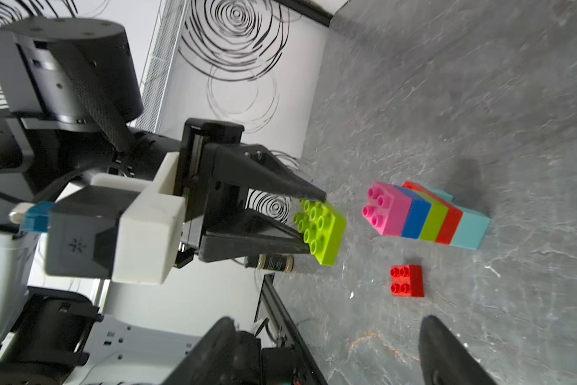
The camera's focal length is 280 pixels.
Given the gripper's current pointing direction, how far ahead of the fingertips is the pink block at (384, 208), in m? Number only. 0.125
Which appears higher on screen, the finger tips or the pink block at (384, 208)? the pink block at (384, 208)
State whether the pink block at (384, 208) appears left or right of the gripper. right
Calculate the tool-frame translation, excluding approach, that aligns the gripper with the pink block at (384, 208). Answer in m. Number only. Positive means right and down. [0.042, 0.044]
